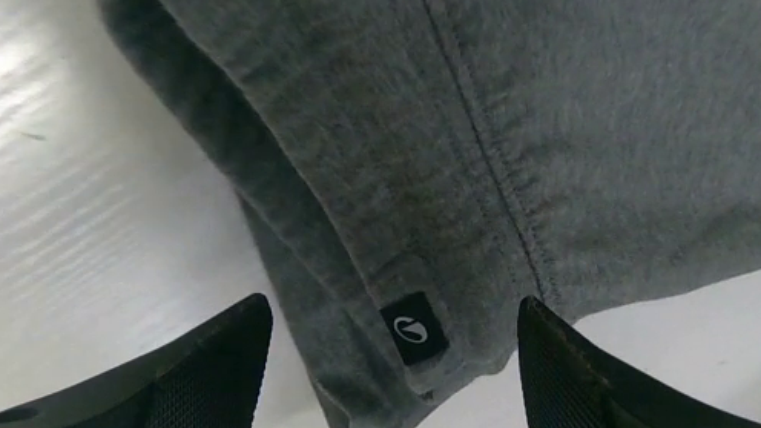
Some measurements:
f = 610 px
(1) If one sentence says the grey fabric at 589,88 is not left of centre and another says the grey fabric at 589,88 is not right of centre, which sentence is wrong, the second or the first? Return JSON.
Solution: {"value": "the second"}
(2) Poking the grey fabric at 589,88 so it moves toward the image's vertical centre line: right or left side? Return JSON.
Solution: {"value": "right"}
